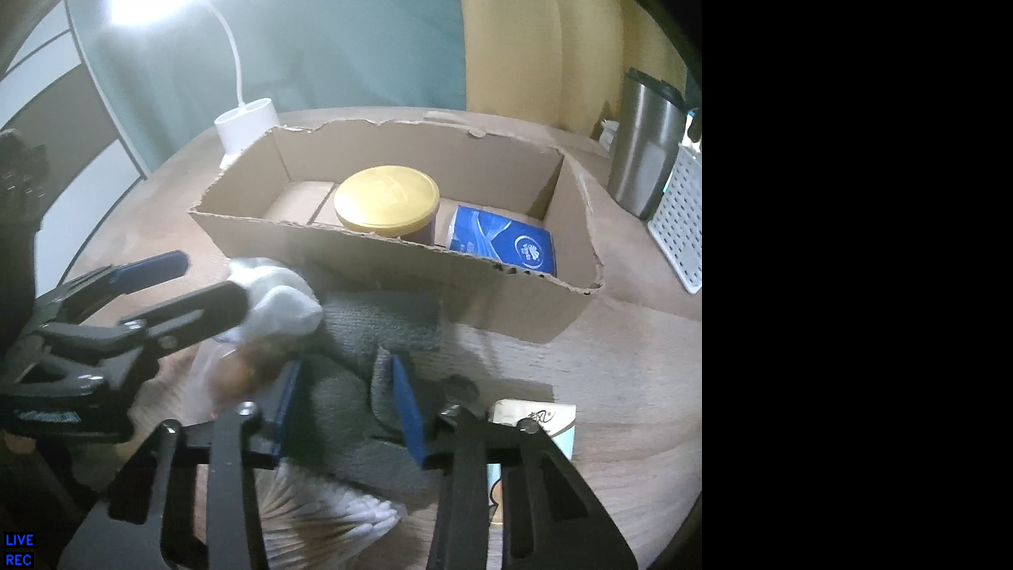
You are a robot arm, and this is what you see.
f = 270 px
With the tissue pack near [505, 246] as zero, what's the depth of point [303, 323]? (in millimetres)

-31

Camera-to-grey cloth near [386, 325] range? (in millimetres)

119

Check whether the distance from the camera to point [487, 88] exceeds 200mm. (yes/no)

Yes

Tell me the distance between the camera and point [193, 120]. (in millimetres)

509

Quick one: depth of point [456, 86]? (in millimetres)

317

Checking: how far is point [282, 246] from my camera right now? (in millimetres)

157

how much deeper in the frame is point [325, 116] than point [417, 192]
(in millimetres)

274

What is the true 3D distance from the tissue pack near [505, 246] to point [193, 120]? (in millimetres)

730

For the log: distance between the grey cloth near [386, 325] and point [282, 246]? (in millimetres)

80

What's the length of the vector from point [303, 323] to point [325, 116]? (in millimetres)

429

